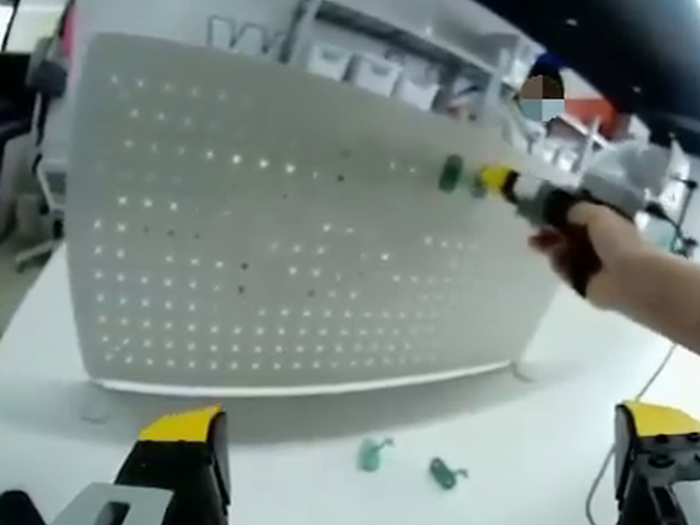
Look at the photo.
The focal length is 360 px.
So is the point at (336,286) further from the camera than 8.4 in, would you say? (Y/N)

Y

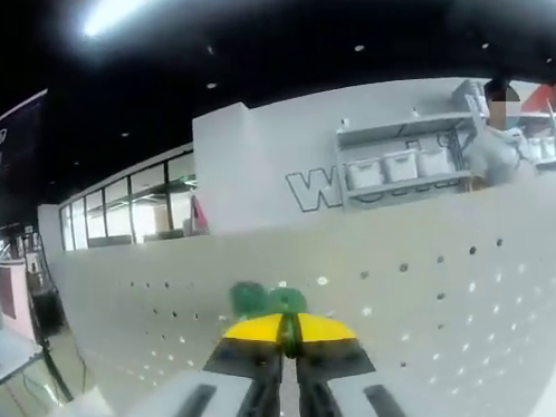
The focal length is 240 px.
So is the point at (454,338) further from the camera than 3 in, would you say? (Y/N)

Y

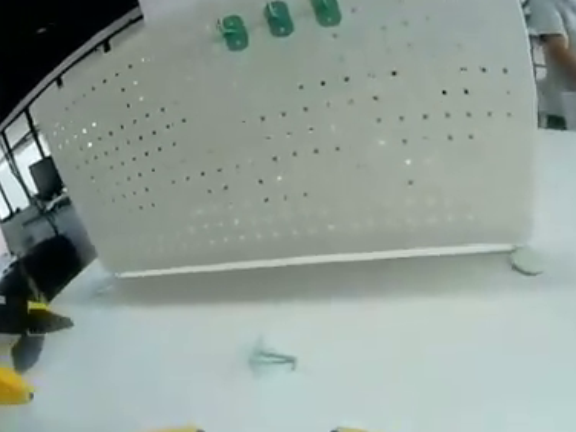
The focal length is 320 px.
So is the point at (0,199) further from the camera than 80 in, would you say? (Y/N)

Y

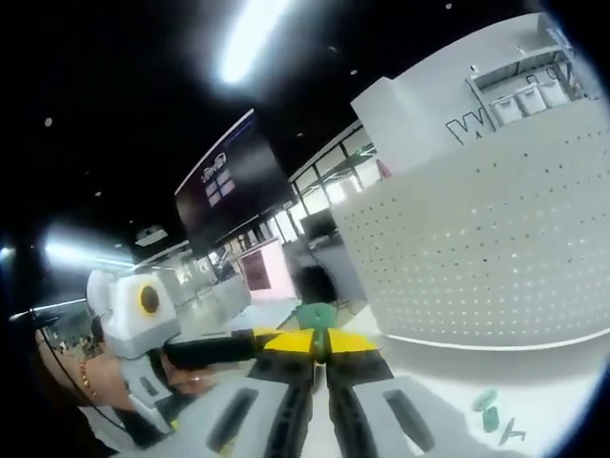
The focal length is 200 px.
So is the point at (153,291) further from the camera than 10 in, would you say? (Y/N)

N

